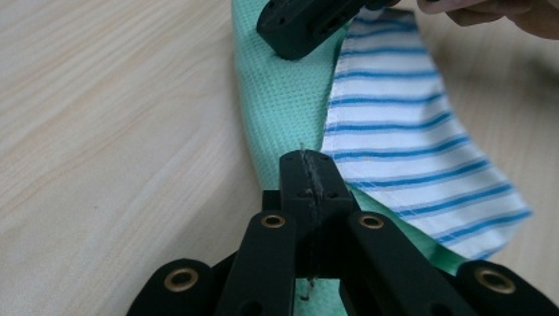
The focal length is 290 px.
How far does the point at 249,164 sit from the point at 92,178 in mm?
74

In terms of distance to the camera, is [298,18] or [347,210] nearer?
[347,210]

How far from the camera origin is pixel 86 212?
0.128m

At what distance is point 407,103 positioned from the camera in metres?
0.173

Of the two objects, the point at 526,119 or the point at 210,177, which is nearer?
the point at 210,177

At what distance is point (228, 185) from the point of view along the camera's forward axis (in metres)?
0.144

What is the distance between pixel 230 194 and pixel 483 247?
0.447 feet

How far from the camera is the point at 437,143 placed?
172mm

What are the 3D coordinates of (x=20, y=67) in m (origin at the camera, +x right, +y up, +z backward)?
(-0.136, 0.047, -0.151)

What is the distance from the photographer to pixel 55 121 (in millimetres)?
142

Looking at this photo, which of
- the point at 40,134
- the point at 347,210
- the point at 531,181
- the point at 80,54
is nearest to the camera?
the point at 347,210

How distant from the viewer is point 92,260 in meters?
0.120

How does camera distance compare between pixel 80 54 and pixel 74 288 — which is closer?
pixel 74 288

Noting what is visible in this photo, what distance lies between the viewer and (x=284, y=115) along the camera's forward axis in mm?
137

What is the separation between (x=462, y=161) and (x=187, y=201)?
0.156 meters

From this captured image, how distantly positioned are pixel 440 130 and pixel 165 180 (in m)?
0.159

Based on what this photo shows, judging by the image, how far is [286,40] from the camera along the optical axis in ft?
0.401

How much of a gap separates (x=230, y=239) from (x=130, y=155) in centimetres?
6.4

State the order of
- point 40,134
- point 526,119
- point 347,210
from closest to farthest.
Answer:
point 347,210, point 40,134, point 526,119

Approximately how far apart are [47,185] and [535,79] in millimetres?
325

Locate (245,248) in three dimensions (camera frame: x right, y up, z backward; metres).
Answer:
(-0.007, -0.019, -0.061)

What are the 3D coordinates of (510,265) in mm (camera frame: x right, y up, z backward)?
(123, -58, -155)

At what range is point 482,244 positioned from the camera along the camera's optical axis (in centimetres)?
15.4
